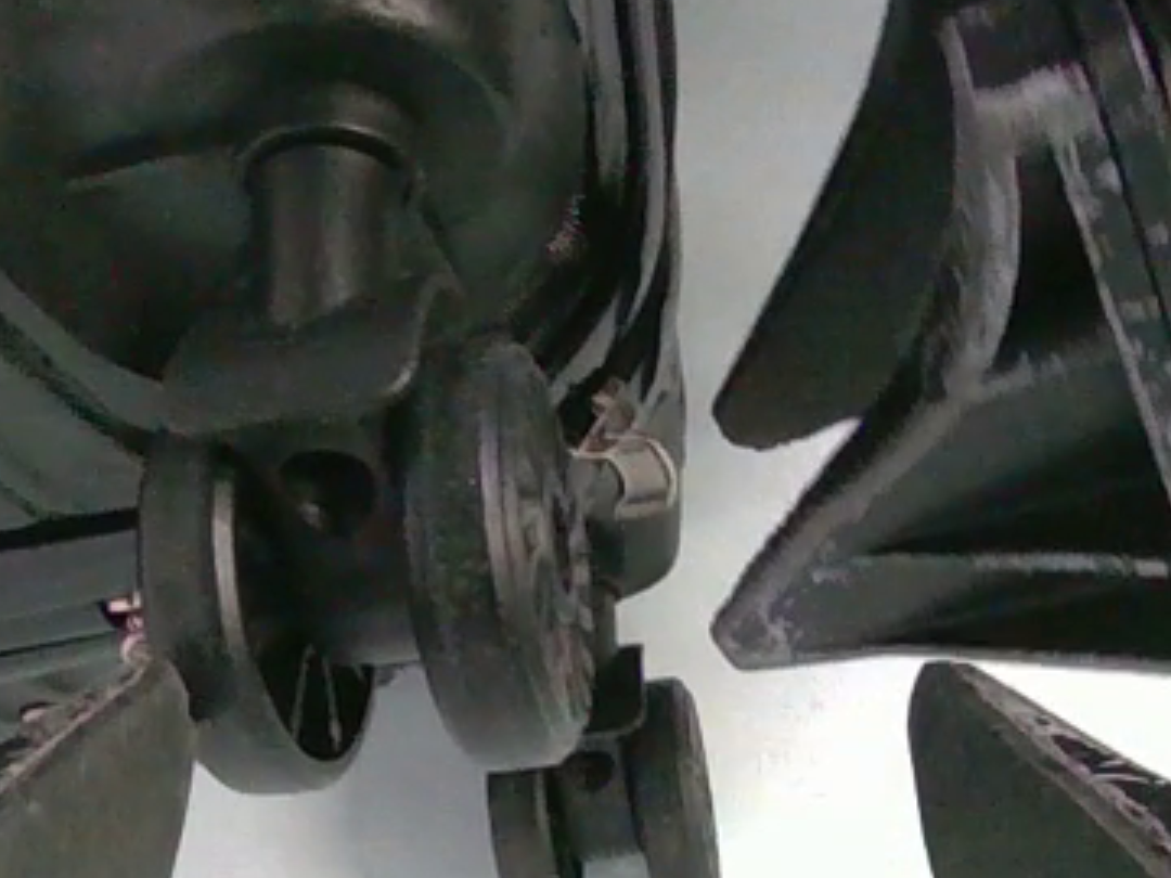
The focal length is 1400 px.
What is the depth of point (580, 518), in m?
0.18
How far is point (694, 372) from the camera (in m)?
0.37
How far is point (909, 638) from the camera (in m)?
0.22
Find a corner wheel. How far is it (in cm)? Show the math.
Position in the image: (421, 570)
Edges: (435, 361), (553, 764)
Apparent span = √((553 − 435)² + (764 − 361)²) = 420 px
True span ≈ 4.7 cm
Distance = focal length × true span ÷ apparent span = 1400 × 4.7 ÷ 420 = 15.7 cm
